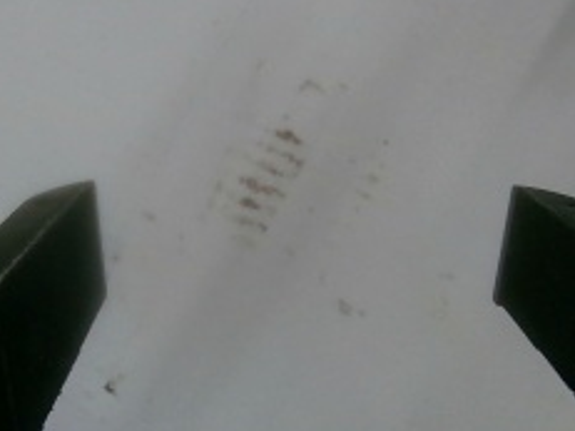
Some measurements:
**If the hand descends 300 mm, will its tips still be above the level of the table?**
no

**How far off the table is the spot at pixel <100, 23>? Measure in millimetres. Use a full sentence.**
Measured up from the table, the spot at pixel <100, 23> is at 0 mm.

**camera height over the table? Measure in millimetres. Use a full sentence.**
The camera is 310 mm above the table.

